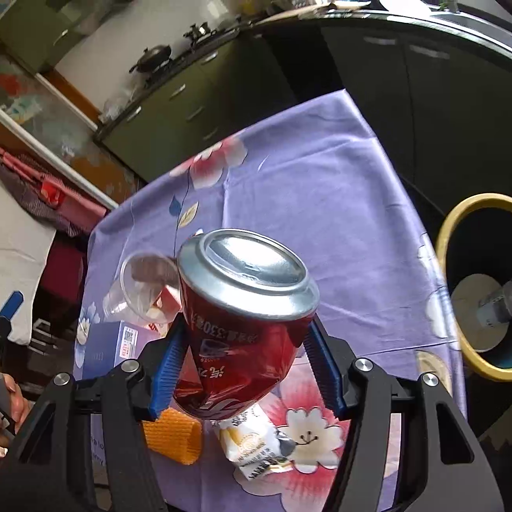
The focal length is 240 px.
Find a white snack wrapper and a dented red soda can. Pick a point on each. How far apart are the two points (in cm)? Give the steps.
White snack wrapper: pixel (256, 444), depth ~ 14.8 cm
Dented red soda can: pixel (240, 315), depth ~ 8.0 cm
Offset in the image plane ~ 12.6 cm
Depth offset = 14.8 - 8.0 = 6.8 cm
Total distance = sqrt(offset in the image plane**2 + depth offset**2) = sqrt(12.6**2 + 6.8**2) = 14.3 cm
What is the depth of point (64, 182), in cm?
98.7
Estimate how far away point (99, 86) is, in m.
1.360
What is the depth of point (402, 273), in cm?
18.0
